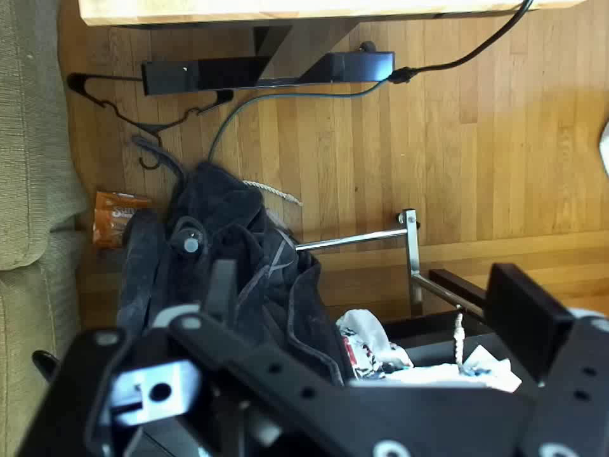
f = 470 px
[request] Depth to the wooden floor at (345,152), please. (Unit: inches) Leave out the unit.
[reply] 51.2
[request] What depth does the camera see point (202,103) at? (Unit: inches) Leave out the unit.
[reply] 47.1
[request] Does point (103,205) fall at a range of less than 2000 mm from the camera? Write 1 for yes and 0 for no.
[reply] 1
